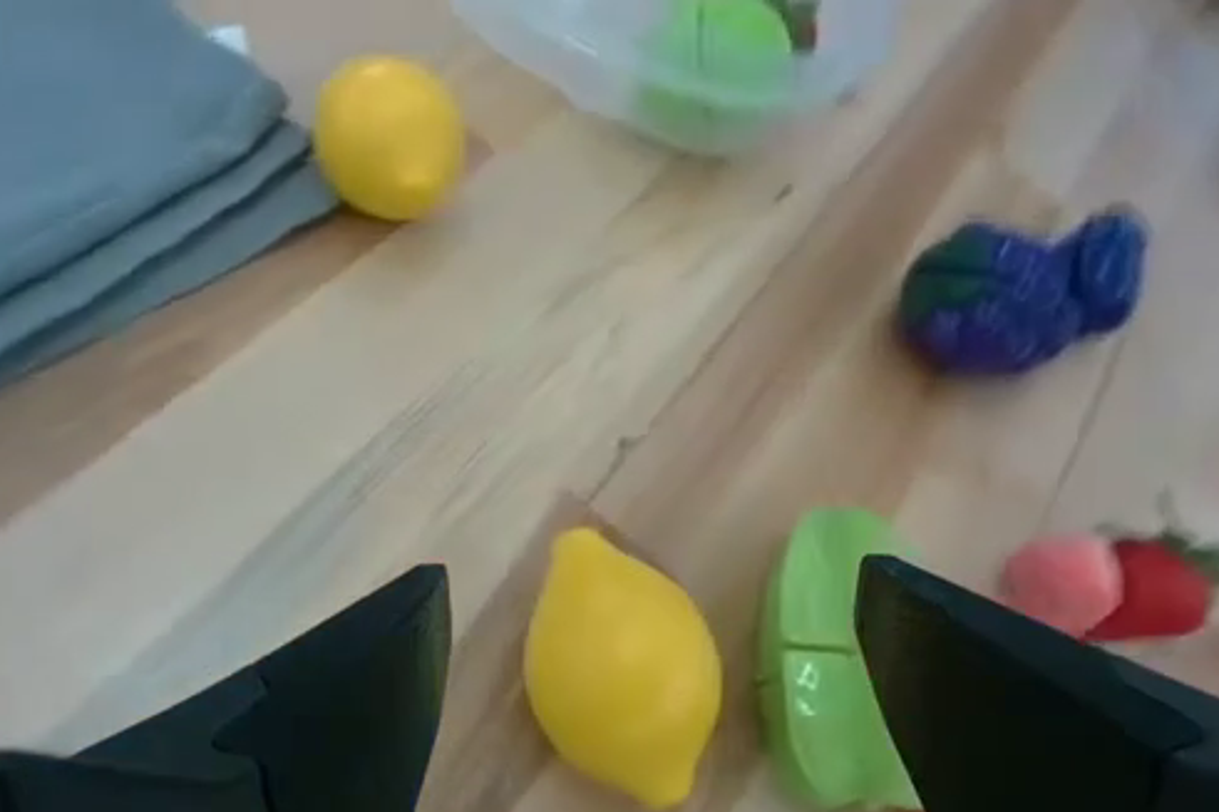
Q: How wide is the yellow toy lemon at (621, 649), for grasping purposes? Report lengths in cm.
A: About 4.5 cm
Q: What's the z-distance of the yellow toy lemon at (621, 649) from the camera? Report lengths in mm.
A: About 169 mm
